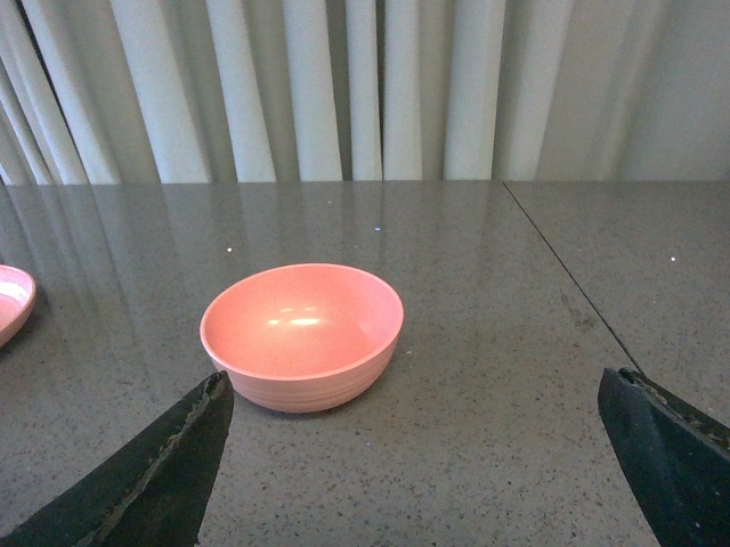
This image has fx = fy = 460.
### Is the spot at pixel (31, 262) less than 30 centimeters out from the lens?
No.

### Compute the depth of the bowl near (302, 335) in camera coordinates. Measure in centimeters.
The distance from the camera to the bowl near (302, 335) is 36.4 centimeters.

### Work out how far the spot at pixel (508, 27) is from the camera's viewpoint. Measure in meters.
The spot at pixel (508, 27) lies at roughly 0.602 meters from the camera.

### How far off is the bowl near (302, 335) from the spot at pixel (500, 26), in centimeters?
distance from the spot at pixel (500, 26) to the bowl near (302, 335) is roughly 48.2 centimeters

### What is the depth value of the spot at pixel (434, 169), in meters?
The estimated depth of the spot at pixel (434, 169) from the camera is 0.709 meters.

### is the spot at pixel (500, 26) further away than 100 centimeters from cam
No.

